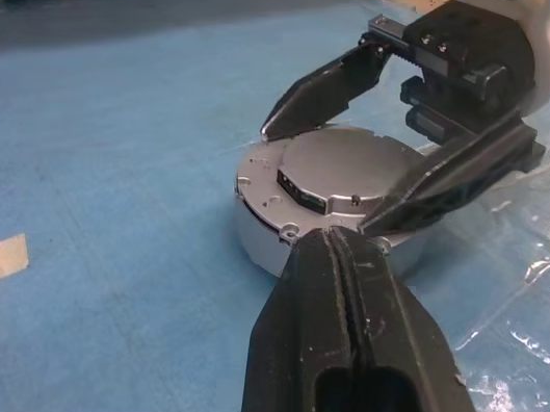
> Can you tell if the housing @ 262,238 is closer to the camera than the surface at 234,69? Reply YES or NO.
YES
> Can you tell if the surface at 546,44 is closer to the camera than the surface at 45,217? Reply YES or NO.
YES
> Can you tell if the surface at 166,187 is closer to the camera than the surface at 421,165? Reply YES or NO.
NO
> Can you tell if the surface at 437,284 is closer to the camera than the surface at 401,339? Reply YES or NO.
NO
